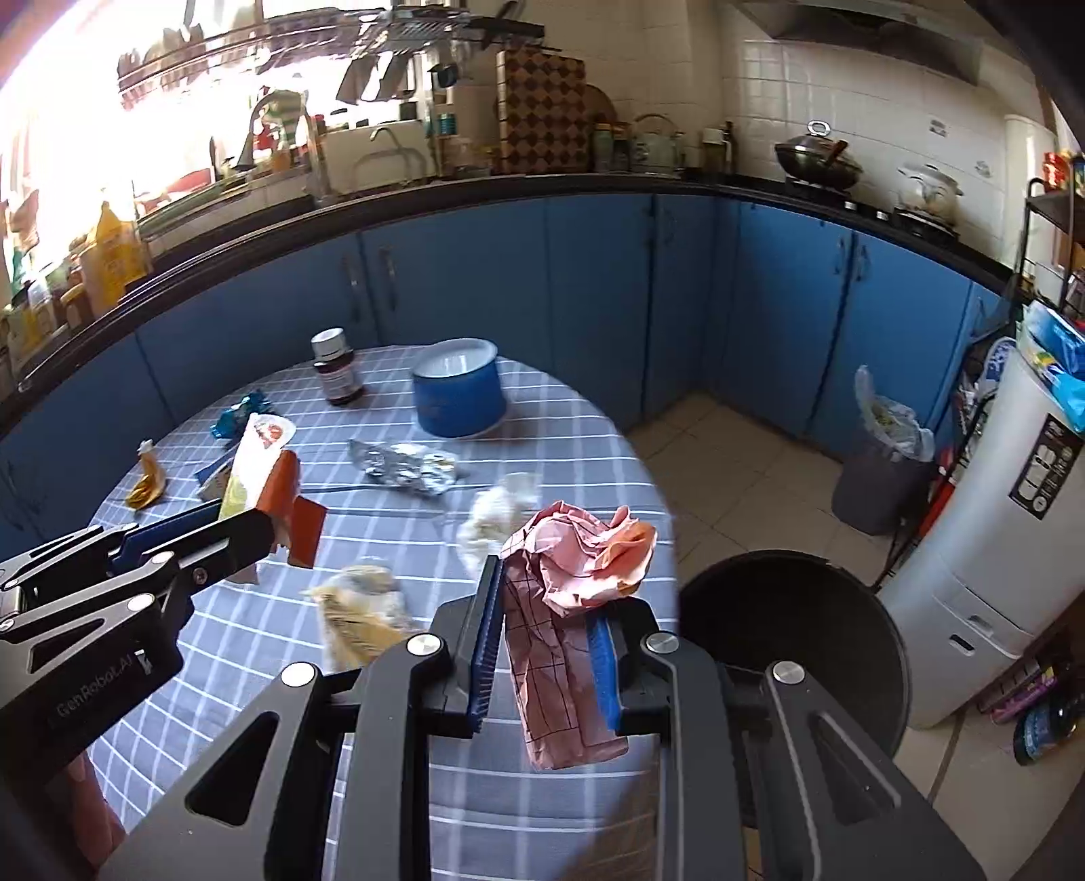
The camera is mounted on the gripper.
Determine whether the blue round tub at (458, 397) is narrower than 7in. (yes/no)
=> yes
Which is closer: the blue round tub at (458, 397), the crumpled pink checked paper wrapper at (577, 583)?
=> crumpled pink checked paper wrapper
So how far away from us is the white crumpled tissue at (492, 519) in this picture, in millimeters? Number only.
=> 221
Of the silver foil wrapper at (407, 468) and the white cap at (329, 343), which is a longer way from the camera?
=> white cap
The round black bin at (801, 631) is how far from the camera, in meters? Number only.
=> 0.315
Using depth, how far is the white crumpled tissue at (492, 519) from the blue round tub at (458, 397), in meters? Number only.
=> 0.123
